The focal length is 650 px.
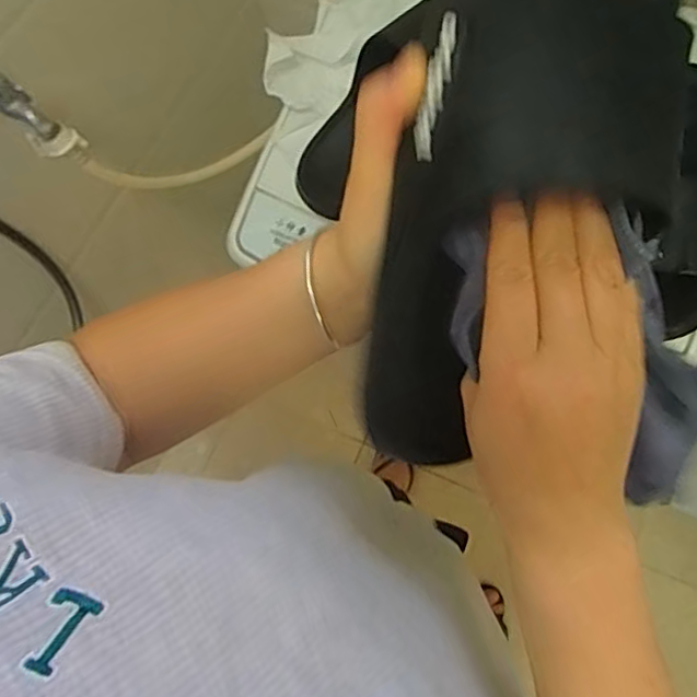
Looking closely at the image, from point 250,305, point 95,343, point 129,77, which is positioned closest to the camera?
point 250,305

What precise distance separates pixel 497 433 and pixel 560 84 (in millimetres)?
135

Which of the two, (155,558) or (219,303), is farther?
(219,303)

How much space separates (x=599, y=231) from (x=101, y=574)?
215 millimetres

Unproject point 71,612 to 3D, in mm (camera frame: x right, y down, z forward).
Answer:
(-81, 78, 225)

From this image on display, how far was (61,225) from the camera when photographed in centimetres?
103.1

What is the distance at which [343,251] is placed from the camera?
11.99 inches

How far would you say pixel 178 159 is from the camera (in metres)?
1.084

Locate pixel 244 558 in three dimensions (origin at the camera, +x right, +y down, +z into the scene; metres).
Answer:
(-0.034, 0.073, 0.251)

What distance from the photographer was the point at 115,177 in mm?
832

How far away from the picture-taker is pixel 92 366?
0.395 metres

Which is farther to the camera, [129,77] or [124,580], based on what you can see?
[129,77]

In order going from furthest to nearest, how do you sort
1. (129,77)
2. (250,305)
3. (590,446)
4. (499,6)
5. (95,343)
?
(129,77) → (95,343) → (250,305) → (590,446) → (499,6)

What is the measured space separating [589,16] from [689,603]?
1389 mm

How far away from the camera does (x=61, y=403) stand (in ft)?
1.159

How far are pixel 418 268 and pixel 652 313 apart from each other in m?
0.124

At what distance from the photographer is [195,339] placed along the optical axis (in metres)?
0.373

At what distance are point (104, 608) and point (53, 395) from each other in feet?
0.504

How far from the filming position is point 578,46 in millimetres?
221

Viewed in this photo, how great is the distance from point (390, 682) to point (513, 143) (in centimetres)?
20.2

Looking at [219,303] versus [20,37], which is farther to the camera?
[20,37]

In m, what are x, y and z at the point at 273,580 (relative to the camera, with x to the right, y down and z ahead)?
(-0.024, 0.081, 0.250)

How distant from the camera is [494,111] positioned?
230 mm
